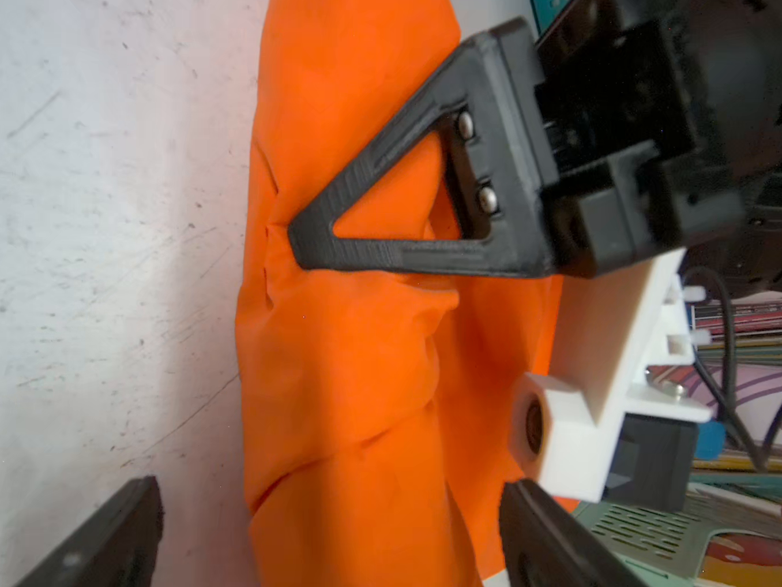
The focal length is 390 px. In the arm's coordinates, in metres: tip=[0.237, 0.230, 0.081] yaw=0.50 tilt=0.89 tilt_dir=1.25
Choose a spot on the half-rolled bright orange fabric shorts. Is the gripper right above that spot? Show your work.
Half-rolled bright orange fabric shorts: pixel (344, 393)
Where the gripper would land: (246, 451)
Offset right in the image ≈ 0.014 m
Offset up in the image ≈ 0.021 m
Image right, in the arm's axes = (cos(yaw), sin(yaw)) = (cos(0.50), sin(0.50)) = (0.878, 0.479)
Image up, in the arm's axes = (-sin(yaw), cos(yaw)) = (-0.479, 0.878)
Move = offset right × image right + offset up × image up = 0.014 × (0.878, 0.479) + 0.021 × (-0.479, 0.878) = (0.002, 0.025) m
Goal = tip + move = (0.237, 0.230) + (0.002, 0.025) = (0.239, 0.255) m
Length of the move = √(0.002² + 0.025²) = 0.025 m
Lined up (within 0.02 m)? 0.025 ≥ 0.02, so no
